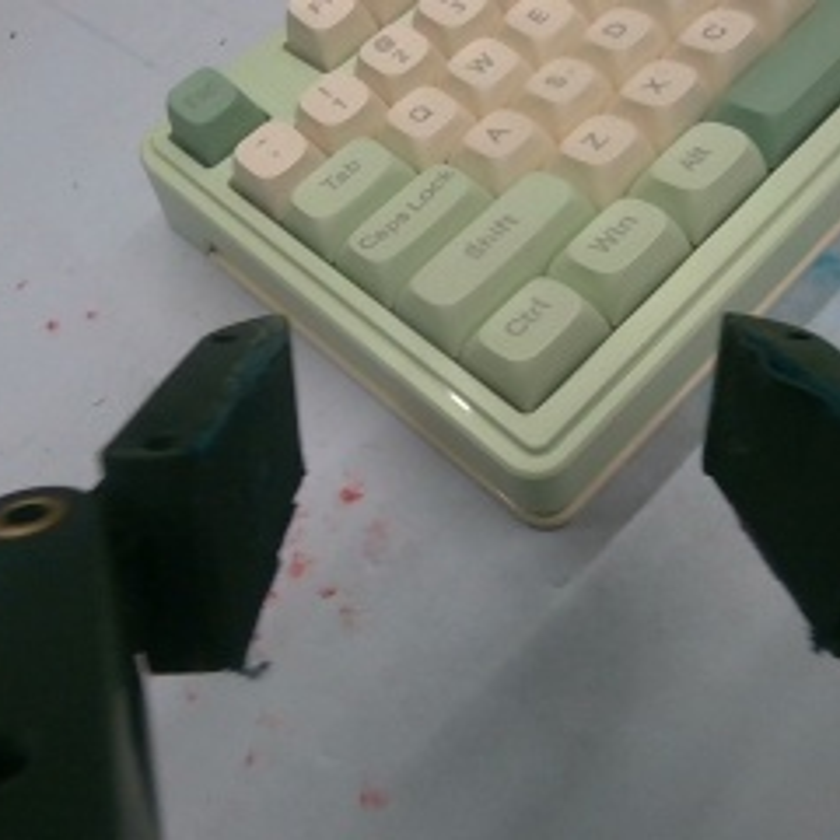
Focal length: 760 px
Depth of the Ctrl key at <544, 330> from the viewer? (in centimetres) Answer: Somewhere near 13.3 cm.
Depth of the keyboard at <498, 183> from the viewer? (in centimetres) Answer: Somewhere near 15.5 cm.
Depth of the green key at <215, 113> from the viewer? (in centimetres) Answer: Somewhere near 17.4 cm.
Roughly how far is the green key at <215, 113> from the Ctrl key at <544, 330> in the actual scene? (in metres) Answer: Close to 0.099 m.
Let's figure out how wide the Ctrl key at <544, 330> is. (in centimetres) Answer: Looks like 2.2 cm.
